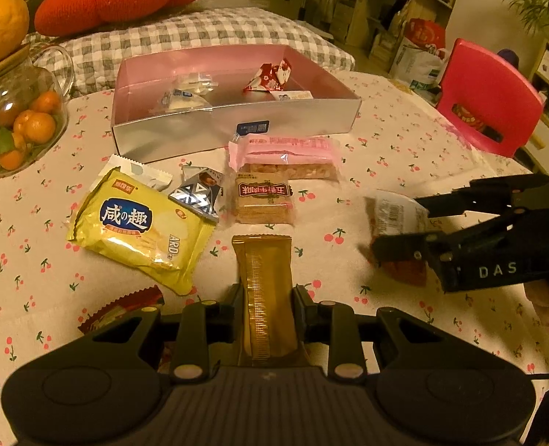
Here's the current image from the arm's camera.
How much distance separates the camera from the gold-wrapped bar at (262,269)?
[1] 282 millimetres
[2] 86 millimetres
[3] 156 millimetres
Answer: 3
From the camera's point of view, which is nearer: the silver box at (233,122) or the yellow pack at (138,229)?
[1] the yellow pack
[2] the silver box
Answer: 1
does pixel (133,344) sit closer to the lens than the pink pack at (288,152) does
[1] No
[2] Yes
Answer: 2
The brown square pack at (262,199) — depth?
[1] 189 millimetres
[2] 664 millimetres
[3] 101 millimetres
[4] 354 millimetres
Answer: 1
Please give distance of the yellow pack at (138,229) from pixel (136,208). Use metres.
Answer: 0.014 metres
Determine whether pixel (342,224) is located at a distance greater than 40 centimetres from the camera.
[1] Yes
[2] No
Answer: 2
